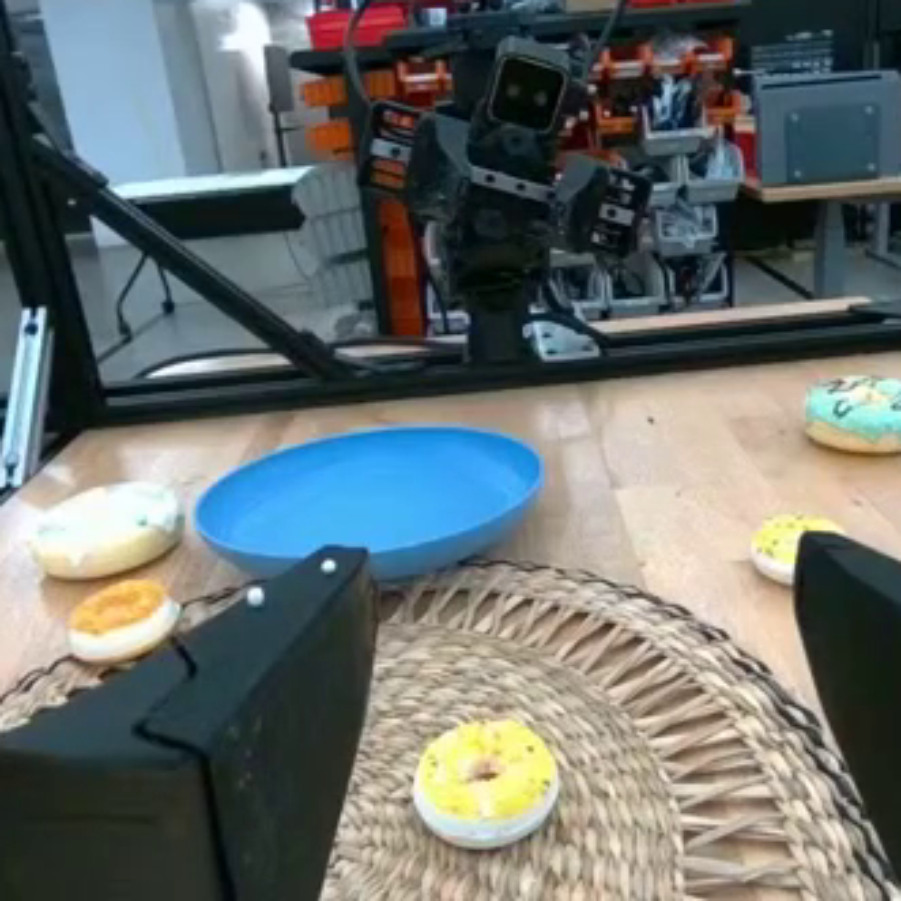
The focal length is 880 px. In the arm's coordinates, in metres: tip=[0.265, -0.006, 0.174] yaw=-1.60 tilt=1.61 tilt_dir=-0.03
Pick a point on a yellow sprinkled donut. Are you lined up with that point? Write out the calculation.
Yellow sprinkled donut: at (485, 768)
Going straight down, the gripper lands: below the image
Offset right in the image ≈ -0.031 m
Offset up in the image ≈ 0.141 m
Image right, in the arm's axes = (cos(yaw), sin(yaw)) = (cos(-1.60), sin(-1.60)) = (-0.029, -1.000)
Image up, in the arm's axes = (-sin(yaw), cos(yaw)) = (1.000, -0.029)
Move = offset right × image right + offset up × image up = -0.031 × (-0.029, -1.000) + 0.141 × (1.000, -0.029) = (0.142, 0.027) m
Goal = tip + move = (0.265, -0.006) + (0.142, 0.027) = (0.407, 0.021) m
Length of the move = √(0.142² + 0.027²) = 0.145 m
Lined up (within 0.02 m)? 0.145 ≥ 0.02, so no
